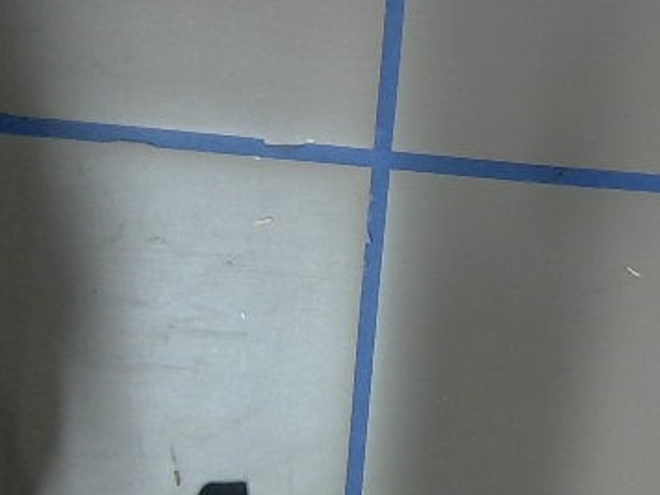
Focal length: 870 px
### Say the depth of the surface at [227, 191]. Measure in mm.
477

### Find the distance between the surface at [636, 117] and the camera. Measure in mm.
451

### Tell me the distance from the viewpoint to the surface at [553, 271]. Measure in mm.
468

### Please report the distance between the lens and the surface at [125, 494]. Measure in mm.
510

### what is distance between the surface at [392, 54] and the surface at [227, 191]
Measure in mm.
114

### Let me know the depth of the surface at [169, 304]. Measure in mm.
490

